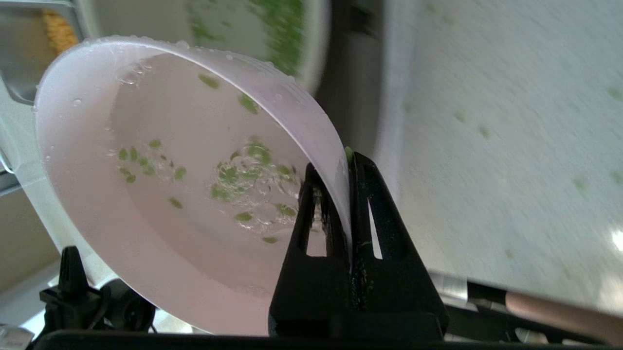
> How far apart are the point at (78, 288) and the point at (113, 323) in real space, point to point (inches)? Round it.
Approximately 3 inches
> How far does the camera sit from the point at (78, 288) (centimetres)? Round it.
Approximately 50 centimetres
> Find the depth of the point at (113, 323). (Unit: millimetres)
Approximately 534 millimetres
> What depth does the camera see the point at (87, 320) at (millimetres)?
Approximately 507 millimetres
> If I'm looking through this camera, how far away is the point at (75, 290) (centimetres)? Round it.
Approximately 50 centimetres
